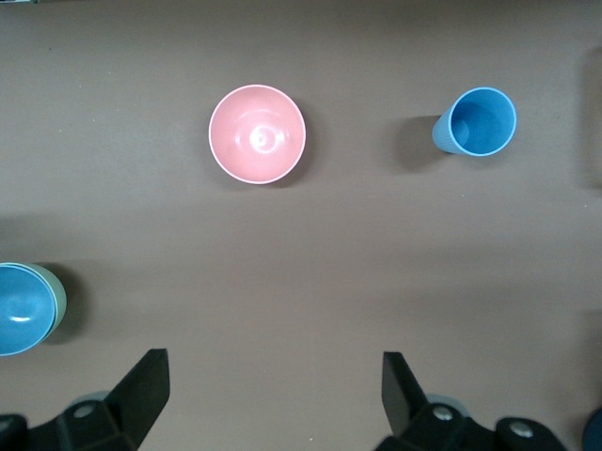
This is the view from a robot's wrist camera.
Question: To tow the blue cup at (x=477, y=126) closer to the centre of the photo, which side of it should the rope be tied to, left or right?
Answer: left

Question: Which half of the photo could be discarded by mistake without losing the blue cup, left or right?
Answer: left

